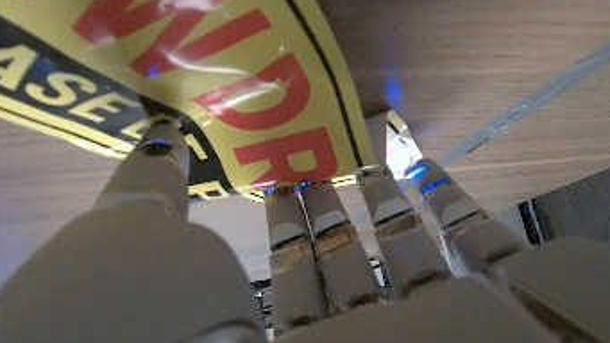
Prompt: How far off is the surface at [451, 58] from whoever took this picture? Round it.
Response: Around 0.13 m.

Prompt: What's the distance between the surface at [353, 49] and the surface at [387, 75]? Round it.
Response: Around 0.02 m.

Prompt: Is the surface at [364, 58] further back in the scene than the surface at [533, 104]? Return a boolean.
Response: False

